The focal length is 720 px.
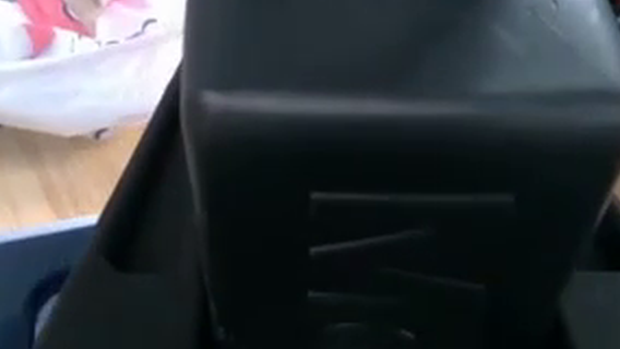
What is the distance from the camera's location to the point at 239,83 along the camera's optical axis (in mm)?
55

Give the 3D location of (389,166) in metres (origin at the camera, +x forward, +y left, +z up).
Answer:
(0.057, -0.006, 0.001)

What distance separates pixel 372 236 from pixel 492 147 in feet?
0.045

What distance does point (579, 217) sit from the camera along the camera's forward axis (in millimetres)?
62

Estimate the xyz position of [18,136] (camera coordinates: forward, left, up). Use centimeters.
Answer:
(25.3, 10.5, 1.4)

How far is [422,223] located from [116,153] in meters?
0.257

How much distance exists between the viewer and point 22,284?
12.2cm

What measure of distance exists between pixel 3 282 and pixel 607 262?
0.304 ft

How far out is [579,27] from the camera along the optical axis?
0.195 ft

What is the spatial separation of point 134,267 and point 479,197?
1.61 inches

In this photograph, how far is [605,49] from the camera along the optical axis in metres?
0.058

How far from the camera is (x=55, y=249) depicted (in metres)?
0.132

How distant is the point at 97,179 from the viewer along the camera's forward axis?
279 mm

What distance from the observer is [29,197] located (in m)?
0.239

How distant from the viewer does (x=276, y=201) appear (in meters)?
0.060

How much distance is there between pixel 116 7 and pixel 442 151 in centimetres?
30.4

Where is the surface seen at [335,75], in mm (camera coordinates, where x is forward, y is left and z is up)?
(56, -2, 8)
